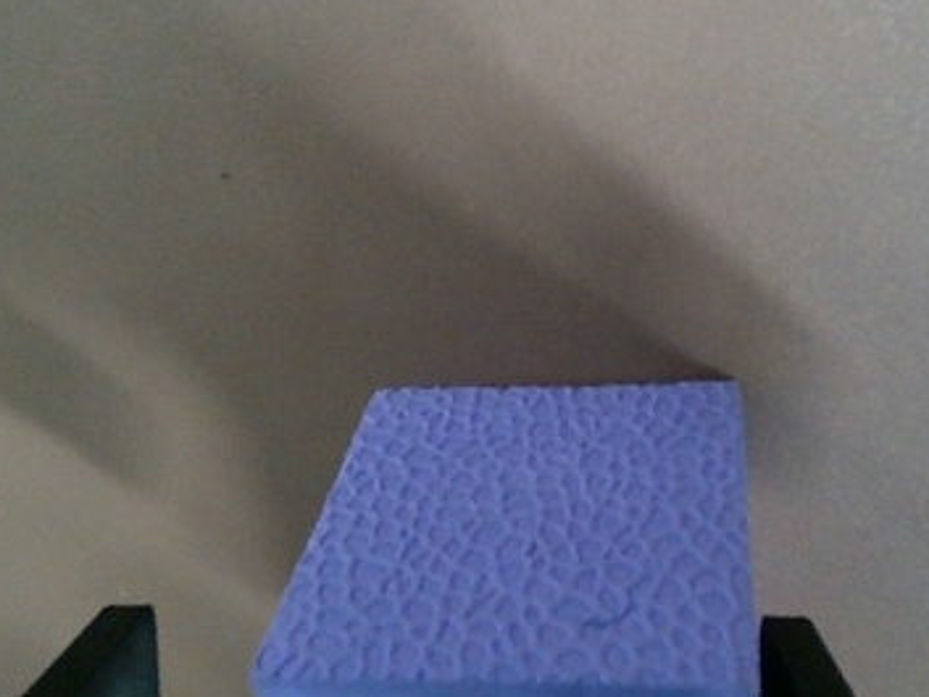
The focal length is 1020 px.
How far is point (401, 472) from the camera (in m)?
0.15
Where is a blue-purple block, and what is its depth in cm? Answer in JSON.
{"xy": [506, 664], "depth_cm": 11.4}
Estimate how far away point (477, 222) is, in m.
0.15
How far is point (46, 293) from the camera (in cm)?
17.0
